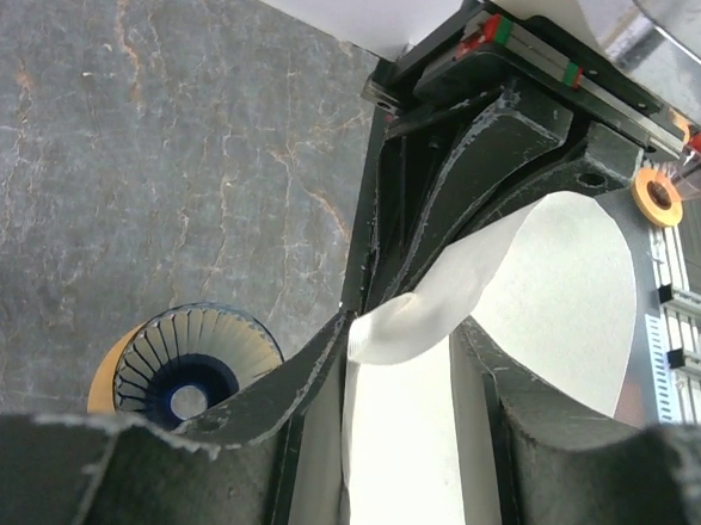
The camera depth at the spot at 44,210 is 510 mm.
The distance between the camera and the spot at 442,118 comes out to 170 mm.
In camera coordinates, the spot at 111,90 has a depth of 586 mm.
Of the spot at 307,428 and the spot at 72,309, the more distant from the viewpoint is the spot at 72,309.
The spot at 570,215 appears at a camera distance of 134 mm.
